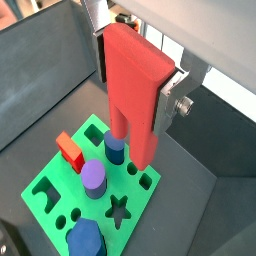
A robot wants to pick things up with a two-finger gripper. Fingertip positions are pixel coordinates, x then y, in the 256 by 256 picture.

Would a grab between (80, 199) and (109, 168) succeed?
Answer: Yes

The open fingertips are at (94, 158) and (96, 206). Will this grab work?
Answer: Yes

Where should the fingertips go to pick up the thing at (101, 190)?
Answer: [[78, 189], [110, 173]]

